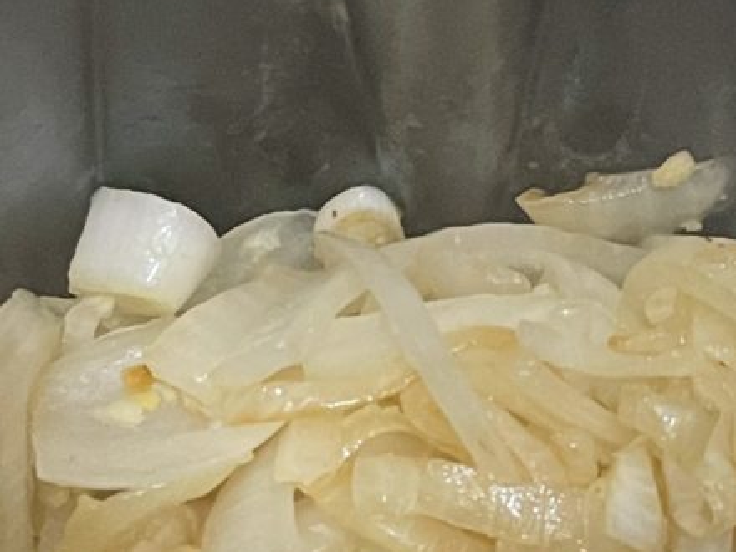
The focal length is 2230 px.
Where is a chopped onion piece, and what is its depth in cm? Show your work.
Position in the image: (634, 201)
Edges: (529, 216), (730, 189)
Span in the image = √((730 - 529)² + (216 - 189)²) = 203 px
Actual span ≈ 2.7 cm
Distance from the camera = focal length · actual span / span in the image = 2230 · 2.7 / 203 = 29.7 cm
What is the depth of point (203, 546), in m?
0.271
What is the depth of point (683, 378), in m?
0.271
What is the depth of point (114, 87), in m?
0.291
